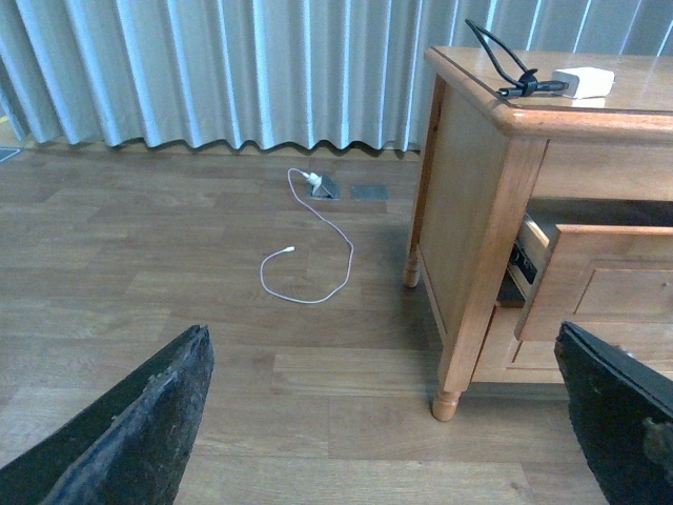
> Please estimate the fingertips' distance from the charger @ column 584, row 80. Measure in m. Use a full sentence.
From the end effector fingertips to the charger @ column 584, row 80 it is 0.430 m.
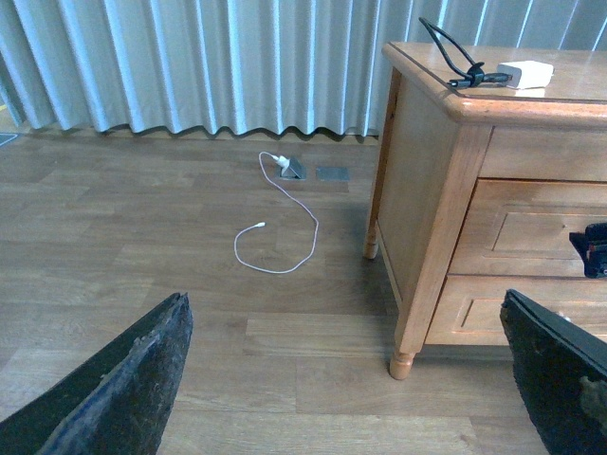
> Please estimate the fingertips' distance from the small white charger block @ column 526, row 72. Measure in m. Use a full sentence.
From the end effector fingertips to the small white charger block @ column 526, row 72 it is 0.429 m.
